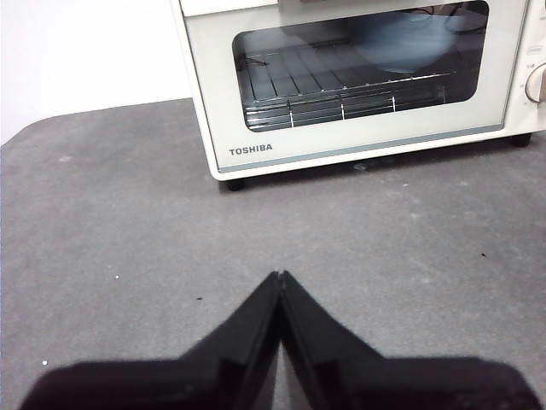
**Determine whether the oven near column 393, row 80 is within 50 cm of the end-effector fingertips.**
Yes

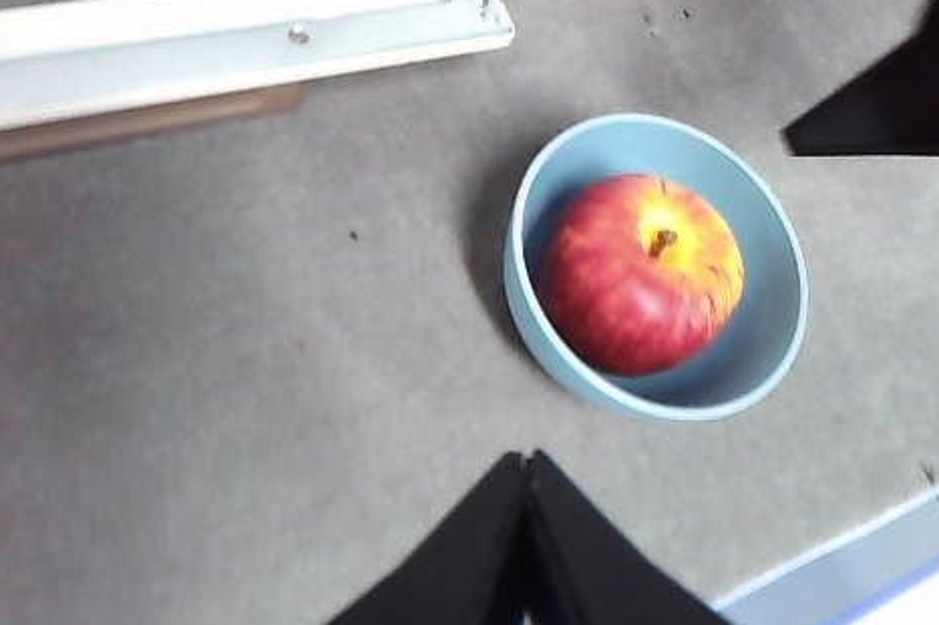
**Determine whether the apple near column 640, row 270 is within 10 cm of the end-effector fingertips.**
No

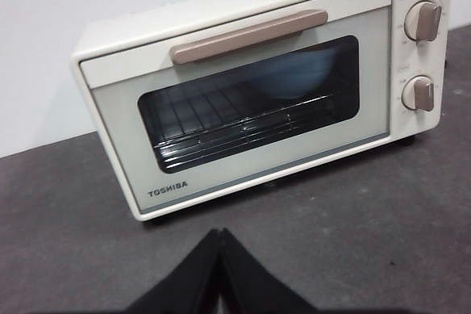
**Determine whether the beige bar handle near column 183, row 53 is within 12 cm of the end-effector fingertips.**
No

